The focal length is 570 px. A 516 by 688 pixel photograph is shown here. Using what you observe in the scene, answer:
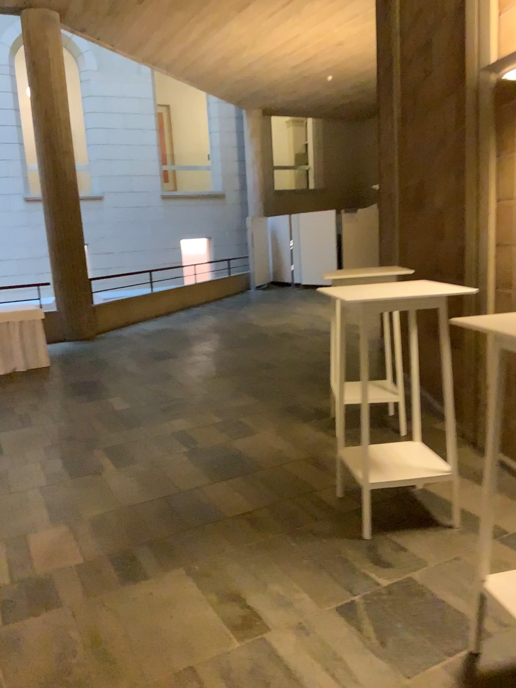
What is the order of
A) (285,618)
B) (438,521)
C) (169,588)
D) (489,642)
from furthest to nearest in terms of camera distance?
(438,521) > (169,588) > (285,618) > (489,642)

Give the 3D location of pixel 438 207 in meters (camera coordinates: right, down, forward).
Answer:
(1.40, -1.00, 4.41)

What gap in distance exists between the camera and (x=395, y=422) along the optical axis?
13.7 feet

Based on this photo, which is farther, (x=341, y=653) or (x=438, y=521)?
(x=438, y=521)

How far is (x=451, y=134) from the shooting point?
4035mm

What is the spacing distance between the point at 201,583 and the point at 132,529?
651mm

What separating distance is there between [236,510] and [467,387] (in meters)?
1.90

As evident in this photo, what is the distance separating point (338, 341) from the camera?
306 centimetres

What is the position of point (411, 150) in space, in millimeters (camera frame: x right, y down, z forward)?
(1302, -1568, 4832)

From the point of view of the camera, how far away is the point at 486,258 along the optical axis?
3.55m

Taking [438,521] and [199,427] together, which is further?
[199,427]

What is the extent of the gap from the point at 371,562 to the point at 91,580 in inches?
48.8

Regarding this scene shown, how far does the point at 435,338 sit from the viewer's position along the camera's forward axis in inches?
195

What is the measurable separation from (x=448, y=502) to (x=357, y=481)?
53 cm

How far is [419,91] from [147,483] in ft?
11.6

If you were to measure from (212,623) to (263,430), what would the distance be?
7.01ft

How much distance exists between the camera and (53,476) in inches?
146

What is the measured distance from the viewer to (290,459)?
147 inches

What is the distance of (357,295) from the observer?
2734 millimetres

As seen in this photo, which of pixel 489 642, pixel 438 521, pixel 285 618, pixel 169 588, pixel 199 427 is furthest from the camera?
pixel 199 427

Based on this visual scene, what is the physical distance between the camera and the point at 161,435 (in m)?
4.32

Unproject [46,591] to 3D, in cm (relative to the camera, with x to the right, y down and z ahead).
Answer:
(-92, 111, 249)

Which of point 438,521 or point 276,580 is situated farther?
point 438,521
